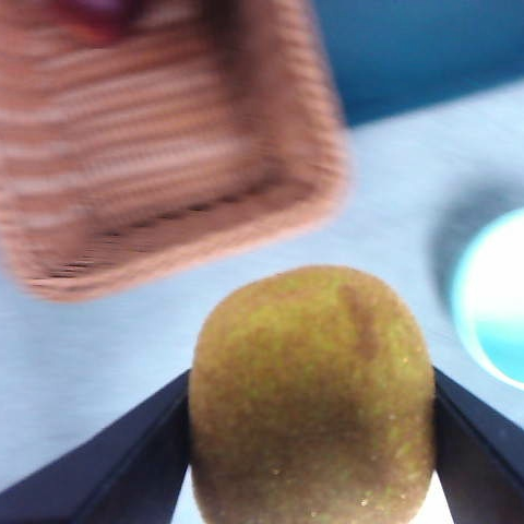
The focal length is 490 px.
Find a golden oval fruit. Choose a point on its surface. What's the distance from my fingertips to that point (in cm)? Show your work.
Where the fingertips would meet: pixel (315, 381), depth ~ 12.3 cm
Golden oval fruit: pixel (313, 399), depth ~ 9.0 cm
Ahead = object depth - fingertip depth = 9.0 - 12.3 = -3.3 cm
Right of the fingertips ~ -0.1 cm
Down from the fingertips ~ -0.5 cm
Total distance = sqrt(ahead**2 + right**2 + down**2) = sqrt((-3.3)**2 + (-0.1)**2 + (-0.5)**2) = 3.3 cm
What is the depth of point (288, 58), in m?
0.29
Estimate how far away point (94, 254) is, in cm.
30.4
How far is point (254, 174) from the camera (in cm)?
34.1
